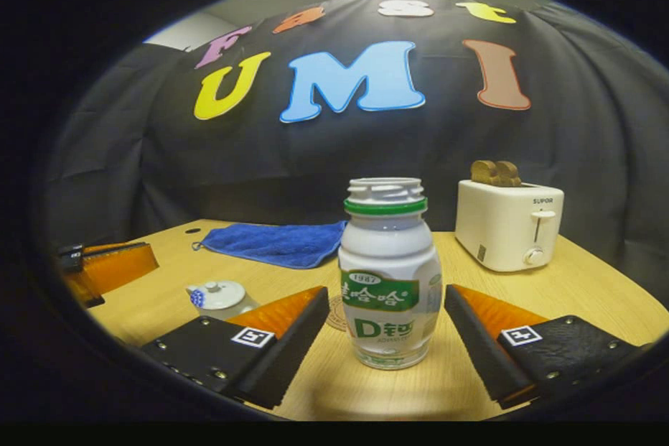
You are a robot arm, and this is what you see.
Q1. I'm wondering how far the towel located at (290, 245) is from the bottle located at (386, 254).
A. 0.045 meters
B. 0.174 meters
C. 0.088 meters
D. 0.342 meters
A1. D

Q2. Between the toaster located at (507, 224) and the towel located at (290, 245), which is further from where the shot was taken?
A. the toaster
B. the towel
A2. B

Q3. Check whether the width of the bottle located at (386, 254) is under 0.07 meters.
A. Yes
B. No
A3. A

